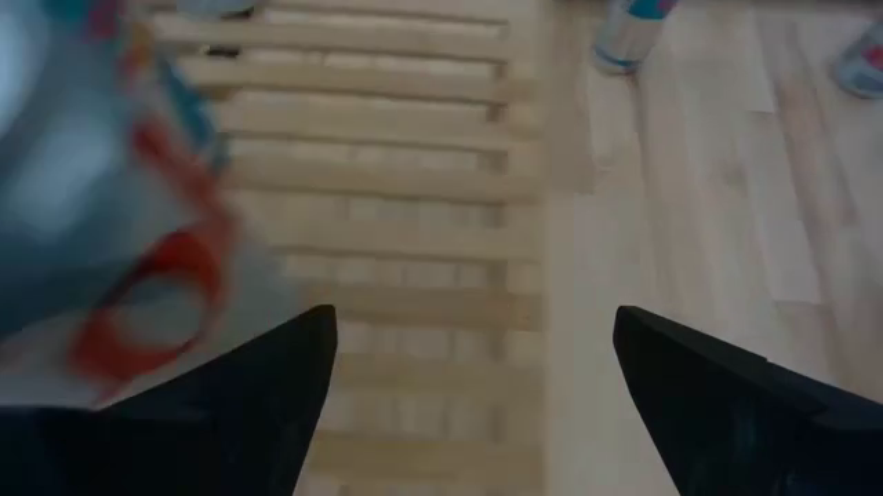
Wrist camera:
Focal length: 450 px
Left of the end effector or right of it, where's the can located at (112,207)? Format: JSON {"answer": "left"}
